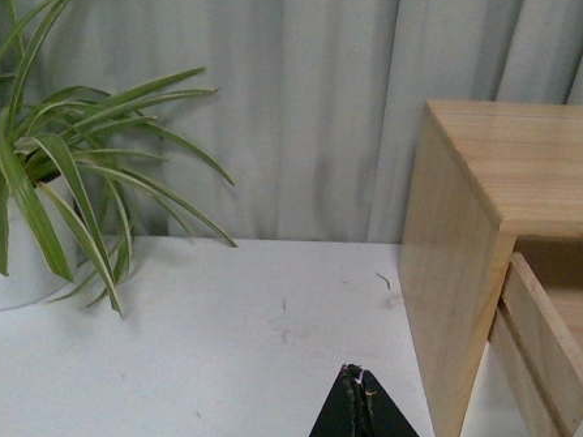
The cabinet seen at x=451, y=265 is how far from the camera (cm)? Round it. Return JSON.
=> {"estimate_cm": 39}
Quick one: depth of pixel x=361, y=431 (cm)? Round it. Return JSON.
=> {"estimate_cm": 8}
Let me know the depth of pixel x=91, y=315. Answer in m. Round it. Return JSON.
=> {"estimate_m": 0.54}
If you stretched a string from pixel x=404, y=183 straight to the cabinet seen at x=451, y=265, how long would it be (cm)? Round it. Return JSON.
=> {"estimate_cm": 25}
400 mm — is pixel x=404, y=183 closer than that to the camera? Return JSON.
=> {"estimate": false}
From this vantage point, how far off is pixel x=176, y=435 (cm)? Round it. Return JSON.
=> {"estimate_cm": 41}
